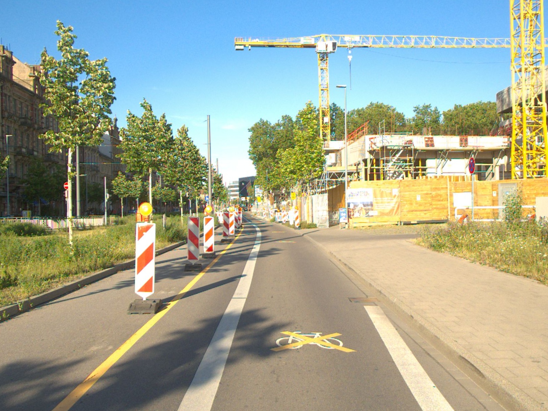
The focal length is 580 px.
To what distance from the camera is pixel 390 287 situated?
416 inches

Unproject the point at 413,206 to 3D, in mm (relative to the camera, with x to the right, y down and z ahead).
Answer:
(8734, 65, 35994)

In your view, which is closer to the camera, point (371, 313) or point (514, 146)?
point (371, 313)

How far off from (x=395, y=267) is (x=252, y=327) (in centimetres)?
663

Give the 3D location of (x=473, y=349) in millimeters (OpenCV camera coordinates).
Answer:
(2075, 1426, 5940)

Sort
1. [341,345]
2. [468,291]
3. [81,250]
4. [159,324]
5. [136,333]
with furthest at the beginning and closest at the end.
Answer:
[81,250], [468,291], [159,324], [136,333], [341,345]

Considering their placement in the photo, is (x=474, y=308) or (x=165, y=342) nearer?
(x=165, y=342)

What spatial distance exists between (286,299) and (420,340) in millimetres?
3424

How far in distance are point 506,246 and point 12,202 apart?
7047 cm

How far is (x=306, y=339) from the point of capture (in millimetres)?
7125

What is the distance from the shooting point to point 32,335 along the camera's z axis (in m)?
7.29

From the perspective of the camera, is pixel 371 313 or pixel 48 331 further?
pixel 371 313

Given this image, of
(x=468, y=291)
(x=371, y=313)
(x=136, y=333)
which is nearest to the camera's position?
(x=136, y=333)

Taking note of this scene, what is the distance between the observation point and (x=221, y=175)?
228ft

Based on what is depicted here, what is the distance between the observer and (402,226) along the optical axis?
112ft

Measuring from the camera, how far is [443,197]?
36.0 metres

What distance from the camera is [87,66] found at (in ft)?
50.5

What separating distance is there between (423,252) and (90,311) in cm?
1071

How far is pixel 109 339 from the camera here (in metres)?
7.03

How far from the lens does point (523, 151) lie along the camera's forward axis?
49232 mm

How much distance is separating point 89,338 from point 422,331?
4095 millimetres

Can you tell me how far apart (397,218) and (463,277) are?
986 inches

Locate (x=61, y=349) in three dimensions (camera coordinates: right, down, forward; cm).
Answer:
(-237, 153, 656)
